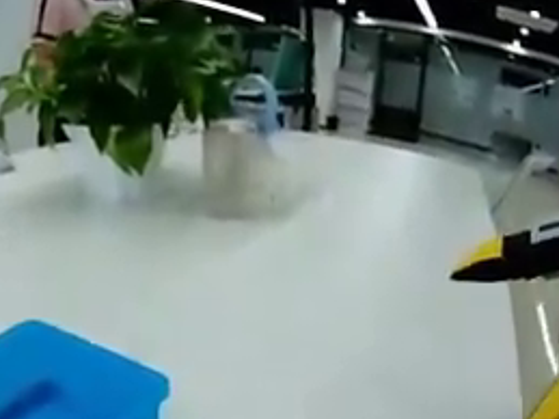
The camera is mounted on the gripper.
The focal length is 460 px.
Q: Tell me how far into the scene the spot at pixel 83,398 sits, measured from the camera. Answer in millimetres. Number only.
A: 257
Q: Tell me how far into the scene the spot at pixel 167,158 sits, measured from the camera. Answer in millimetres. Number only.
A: 1046
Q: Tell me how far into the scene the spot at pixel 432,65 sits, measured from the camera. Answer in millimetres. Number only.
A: 5466
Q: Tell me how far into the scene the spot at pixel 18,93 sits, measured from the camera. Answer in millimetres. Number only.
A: 576
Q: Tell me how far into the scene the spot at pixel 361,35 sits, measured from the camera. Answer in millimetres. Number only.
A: 5538
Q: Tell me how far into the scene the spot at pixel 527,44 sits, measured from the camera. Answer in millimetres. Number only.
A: 5111
